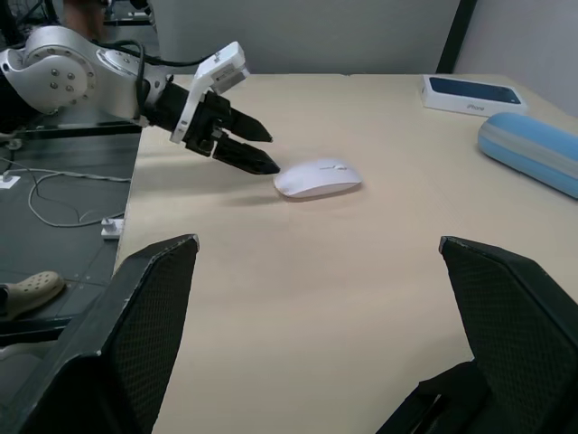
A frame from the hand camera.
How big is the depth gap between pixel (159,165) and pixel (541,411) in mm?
~344 mm

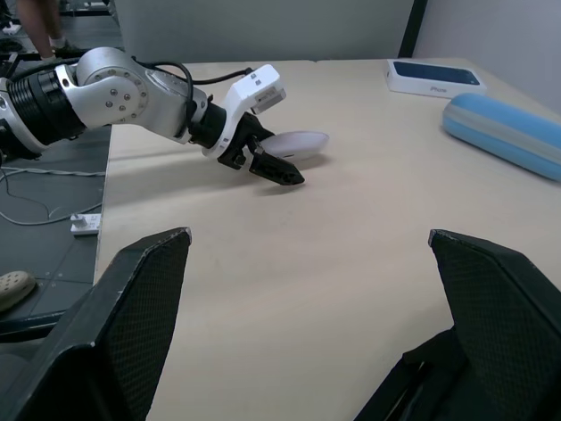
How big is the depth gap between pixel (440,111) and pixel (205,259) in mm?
~281 mm

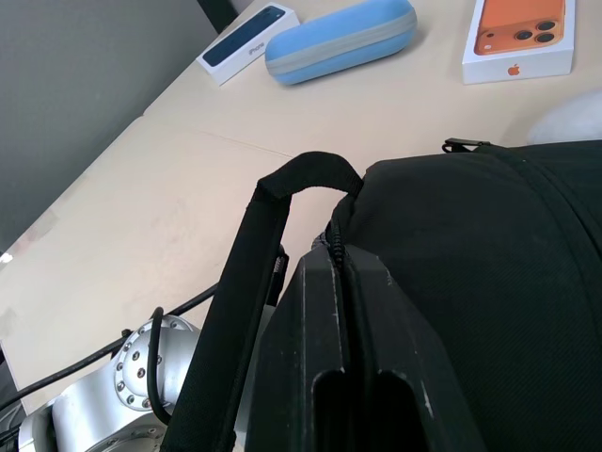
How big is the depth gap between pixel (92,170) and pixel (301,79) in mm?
~126 mm

